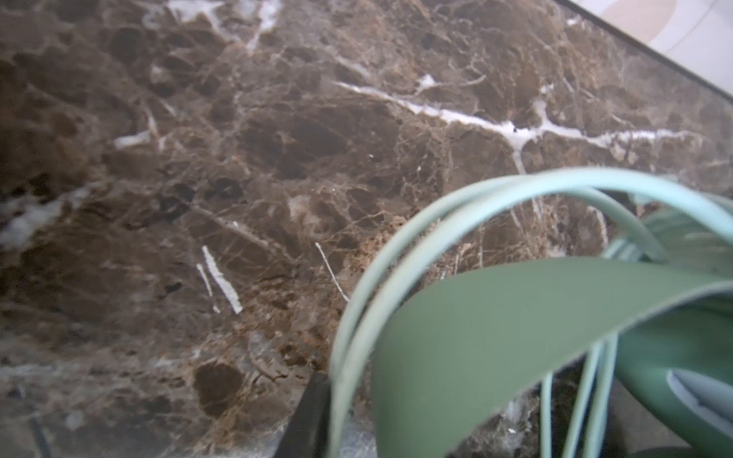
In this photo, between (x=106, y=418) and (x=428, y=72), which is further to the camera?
(x=428, y=72)

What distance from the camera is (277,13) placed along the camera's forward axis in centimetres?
11.8

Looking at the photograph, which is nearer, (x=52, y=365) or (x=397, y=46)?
(x=52, y=365)

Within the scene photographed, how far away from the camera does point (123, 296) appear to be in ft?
0.30

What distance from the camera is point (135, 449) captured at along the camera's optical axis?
8.7 centimetres

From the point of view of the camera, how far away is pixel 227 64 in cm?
10.9

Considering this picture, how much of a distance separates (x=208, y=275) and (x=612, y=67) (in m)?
0.27

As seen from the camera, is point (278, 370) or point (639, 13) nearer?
point (278, 370)

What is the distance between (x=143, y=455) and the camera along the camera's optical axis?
87 mm

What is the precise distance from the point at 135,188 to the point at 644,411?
0.907 feet

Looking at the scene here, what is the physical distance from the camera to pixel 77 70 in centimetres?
9.3

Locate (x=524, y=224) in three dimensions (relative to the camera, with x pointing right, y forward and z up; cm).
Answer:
(8.4, 14.9, 0.2)

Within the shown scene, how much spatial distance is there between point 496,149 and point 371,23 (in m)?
0.09

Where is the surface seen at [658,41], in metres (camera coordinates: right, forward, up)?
(0.240, 0.234, 0.144)

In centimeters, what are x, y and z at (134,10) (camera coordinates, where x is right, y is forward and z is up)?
(-8.6, 10.1, 7.6)

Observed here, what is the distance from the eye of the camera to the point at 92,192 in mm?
91

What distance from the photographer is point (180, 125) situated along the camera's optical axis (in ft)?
0.33

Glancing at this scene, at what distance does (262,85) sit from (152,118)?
42 millimetres

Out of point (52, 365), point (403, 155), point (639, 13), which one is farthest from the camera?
point (639, 13)

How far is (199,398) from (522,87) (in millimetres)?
207

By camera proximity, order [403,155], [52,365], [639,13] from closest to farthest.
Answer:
[52,365] → [403,155] → [639,13]

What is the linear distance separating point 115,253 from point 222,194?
39 mm

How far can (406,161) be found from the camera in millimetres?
130
